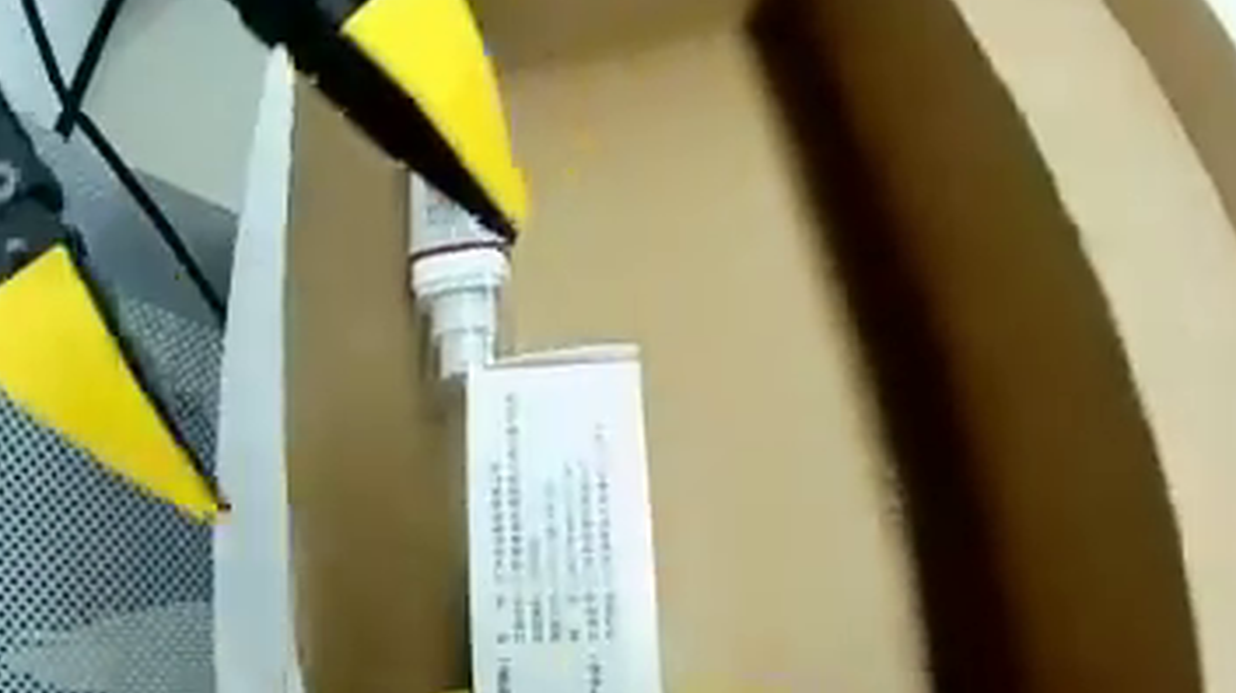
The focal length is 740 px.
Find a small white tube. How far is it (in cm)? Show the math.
Position in the image: (463, 267)
Edges: (411, 278), (505, 278)
Apparent span = 505 - 411 = 94 px
True span: about 2.7 cm
Depth = focal length * true span / apparent span = 740 * 2.7 / 94 = 21.3 cm
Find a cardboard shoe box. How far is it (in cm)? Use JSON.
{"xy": [936, 201], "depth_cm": 16.9}
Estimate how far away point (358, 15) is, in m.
0.102
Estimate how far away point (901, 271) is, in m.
0.197
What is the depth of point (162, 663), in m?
0.224
